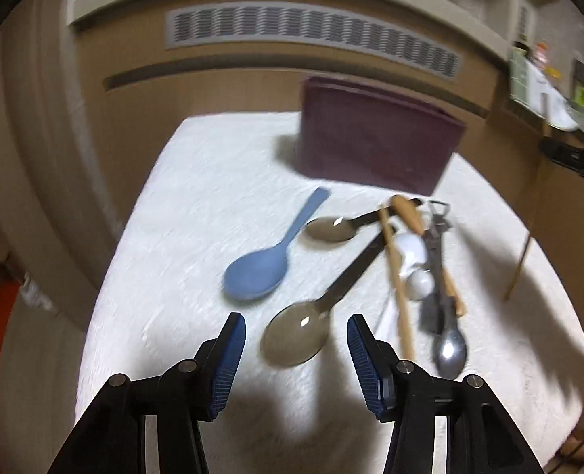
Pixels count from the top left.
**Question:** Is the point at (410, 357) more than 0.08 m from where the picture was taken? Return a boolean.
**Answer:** true

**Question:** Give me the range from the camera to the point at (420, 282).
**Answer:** about 16.1 cm

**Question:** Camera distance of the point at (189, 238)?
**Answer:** about 19.1 cm

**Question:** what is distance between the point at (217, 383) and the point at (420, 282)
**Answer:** about 15.1 cm

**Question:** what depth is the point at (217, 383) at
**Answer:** about 7.0 cm

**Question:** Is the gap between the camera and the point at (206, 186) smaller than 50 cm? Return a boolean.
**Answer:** true

